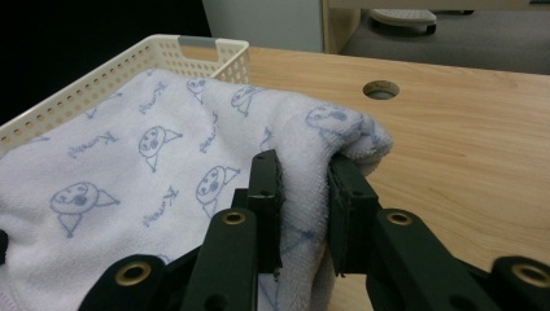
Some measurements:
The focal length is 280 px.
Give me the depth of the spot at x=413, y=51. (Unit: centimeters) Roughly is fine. 151
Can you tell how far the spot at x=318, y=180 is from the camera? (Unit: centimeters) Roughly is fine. 9
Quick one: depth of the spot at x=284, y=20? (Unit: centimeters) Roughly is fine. 144
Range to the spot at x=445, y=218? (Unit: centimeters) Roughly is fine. 25
